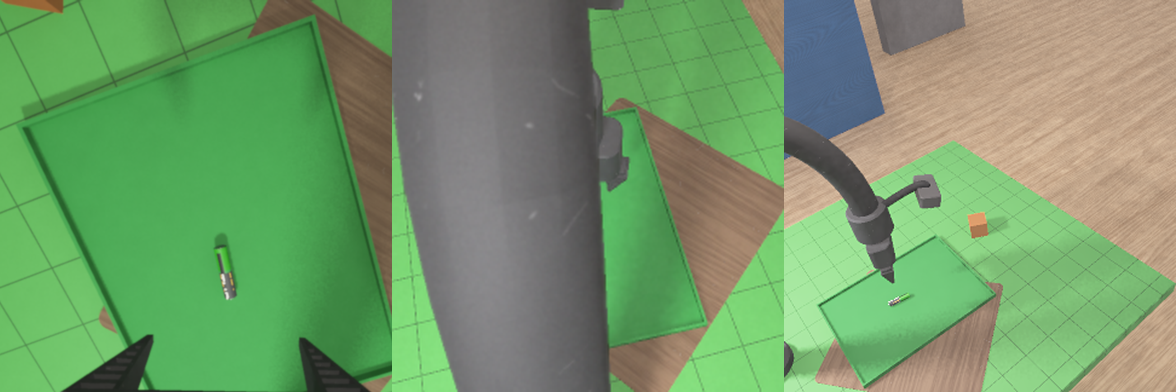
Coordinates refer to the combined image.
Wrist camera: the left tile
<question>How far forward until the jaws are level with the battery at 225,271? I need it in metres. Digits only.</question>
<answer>0.096</answer>
